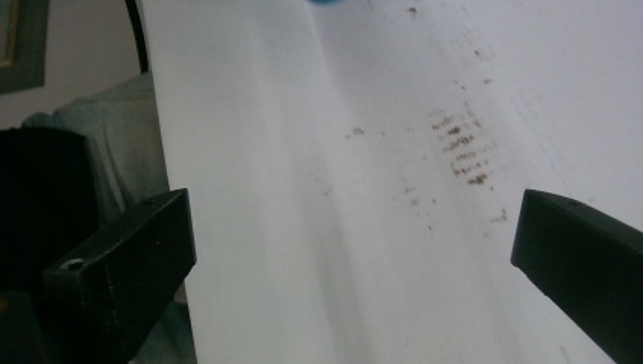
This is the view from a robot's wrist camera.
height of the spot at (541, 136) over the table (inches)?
about 0.0 in
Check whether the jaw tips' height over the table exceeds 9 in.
no
